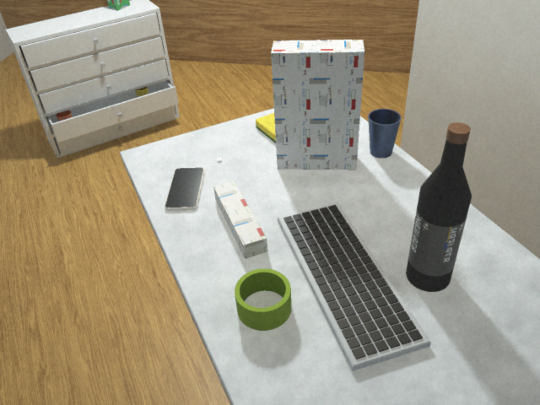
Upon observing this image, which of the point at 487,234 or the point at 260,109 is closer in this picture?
the point at 487,234

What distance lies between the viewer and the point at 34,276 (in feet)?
7.396

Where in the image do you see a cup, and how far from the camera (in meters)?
(381, 132), 1.134 meters

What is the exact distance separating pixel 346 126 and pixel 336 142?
43 millimetres

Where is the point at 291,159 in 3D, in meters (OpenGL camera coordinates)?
(0.048, 0.097, -1.152)

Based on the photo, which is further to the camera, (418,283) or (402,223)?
(402,223)

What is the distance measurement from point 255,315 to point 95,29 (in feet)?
7.677

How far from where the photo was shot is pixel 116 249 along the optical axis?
235.9cm

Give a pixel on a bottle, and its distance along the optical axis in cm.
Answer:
(440,216), 77.2 cm

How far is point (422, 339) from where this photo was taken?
790 millimetres

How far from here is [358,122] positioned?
3.538 feet

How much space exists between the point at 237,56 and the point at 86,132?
138.7 centimetres

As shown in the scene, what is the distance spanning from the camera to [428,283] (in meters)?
0.867

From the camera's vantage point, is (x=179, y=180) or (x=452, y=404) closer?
(x=452, y=404)

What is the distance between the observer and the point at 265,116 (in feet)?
4.293

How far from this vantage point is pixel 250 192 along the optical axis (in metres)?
1.113

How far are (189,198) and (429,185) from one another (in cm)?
52.1

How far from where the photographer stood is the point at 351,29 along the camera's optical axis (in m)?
3.459

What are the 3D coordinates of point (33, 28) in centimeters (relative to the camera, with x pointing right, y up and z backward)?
(-123.0, 90.6, -267.9)
